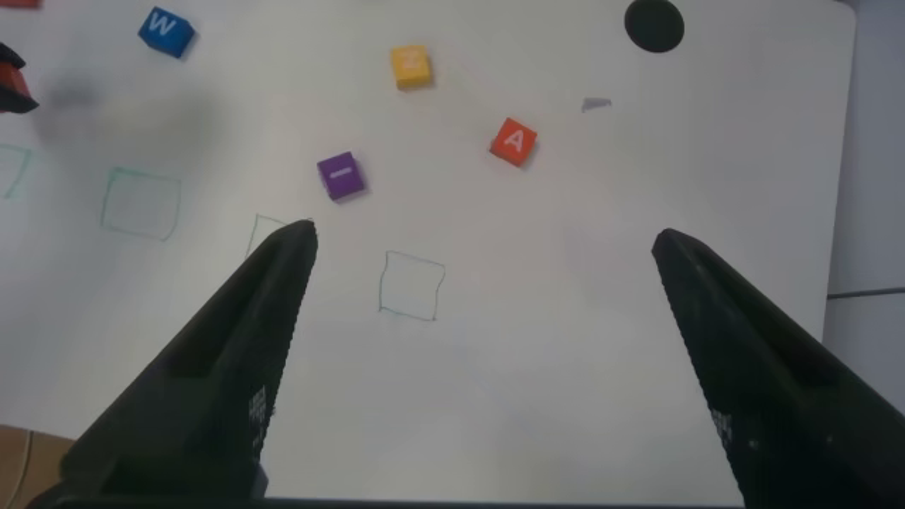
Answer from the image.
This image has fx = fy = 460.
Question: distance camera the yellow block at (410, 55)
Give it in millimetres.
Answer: 389mm.

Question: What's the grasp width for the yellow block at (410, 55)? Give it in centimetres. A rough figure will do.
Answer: 3cm.

